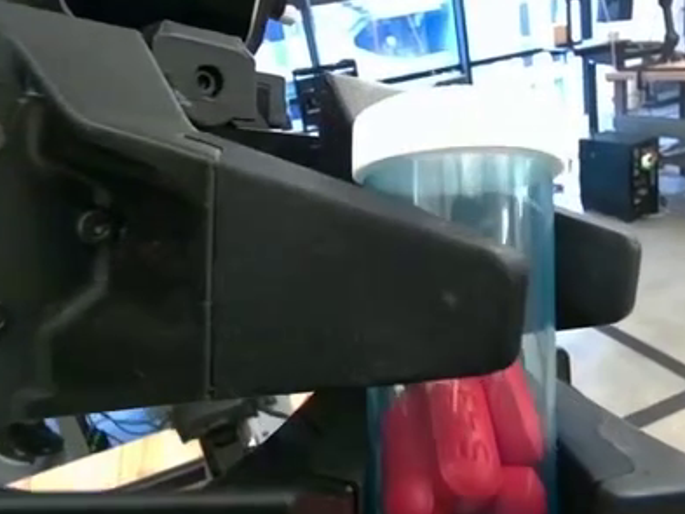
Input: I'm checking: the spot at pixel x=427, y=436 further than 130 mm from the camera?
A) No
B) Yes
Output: A
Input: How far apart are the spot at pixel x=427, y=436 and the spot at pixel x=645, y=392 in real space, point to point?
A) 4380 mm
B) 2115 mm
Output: B
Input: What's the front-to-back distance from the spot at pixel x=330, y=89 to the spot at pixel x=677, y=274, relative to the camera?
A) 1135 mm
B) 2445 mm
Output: B
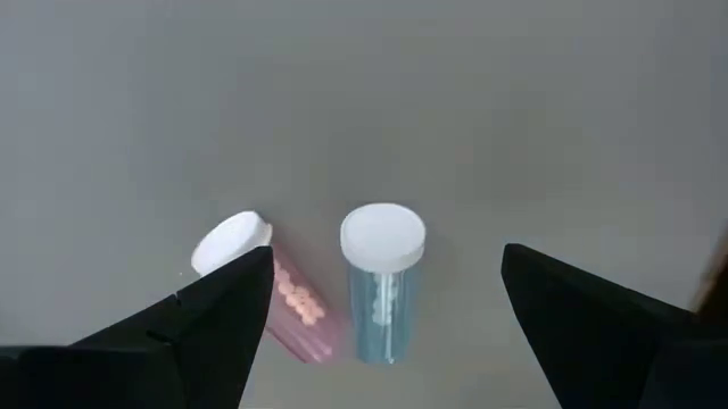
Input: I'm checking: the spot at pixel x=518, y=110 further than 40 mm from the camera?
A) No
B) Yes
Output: B
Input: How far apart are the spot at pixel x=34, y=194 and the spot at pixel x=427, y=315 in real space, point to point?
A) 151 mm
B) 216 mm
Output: A
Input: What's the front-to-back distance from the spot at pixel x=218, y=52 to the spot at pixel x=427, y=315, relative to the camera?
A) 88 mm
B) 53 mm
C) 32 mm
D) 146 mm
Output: B
